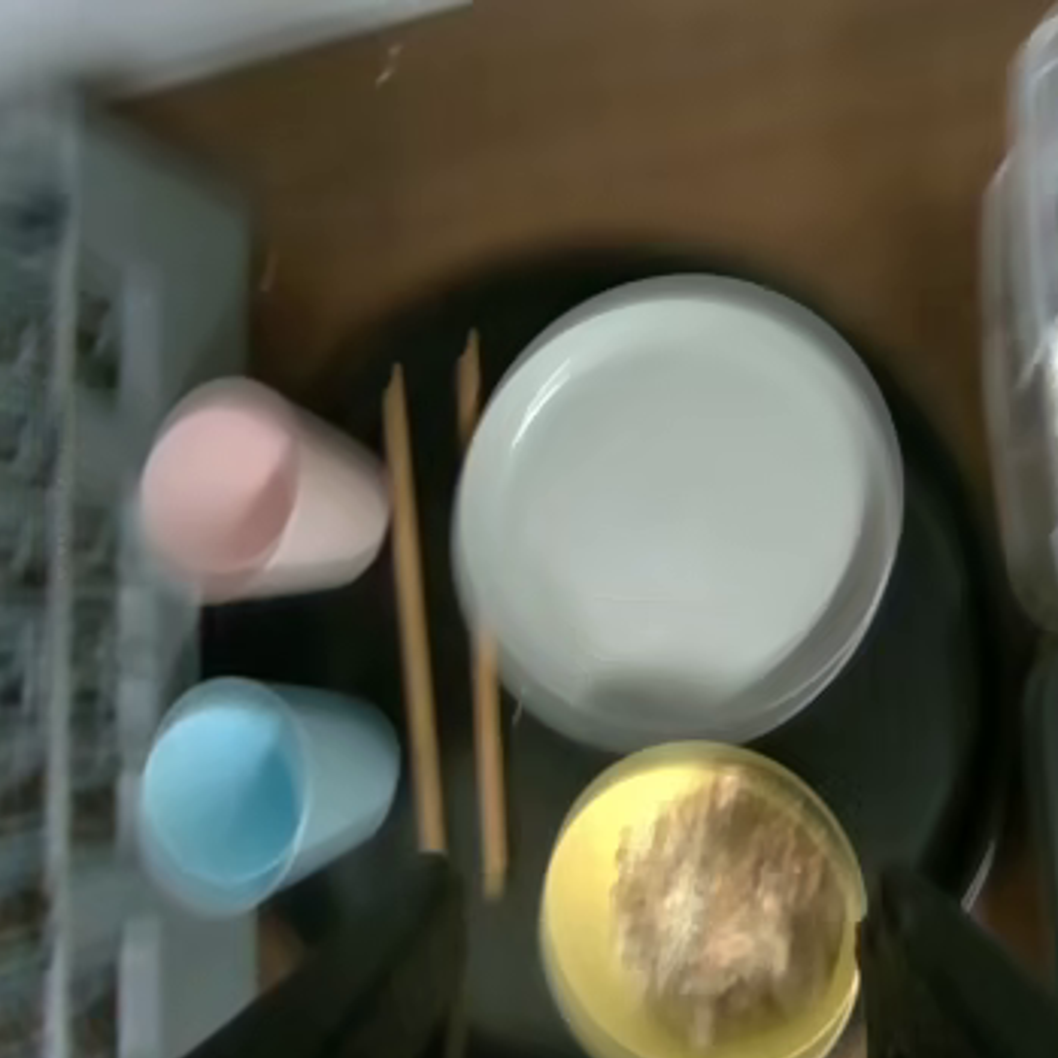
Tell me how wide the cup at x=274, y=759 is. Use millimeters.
97 millimeters
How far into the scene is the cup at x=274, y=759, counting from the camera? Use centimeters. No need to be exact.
40 centimeters
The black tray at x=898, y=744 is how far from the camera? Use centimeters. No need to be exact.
38 centimeters
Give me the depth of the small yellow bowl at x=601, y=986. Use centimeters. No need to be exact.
38 centimeters
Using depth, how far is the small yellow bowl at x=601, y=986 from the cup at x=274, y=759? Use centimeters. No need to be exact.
16 centimeters
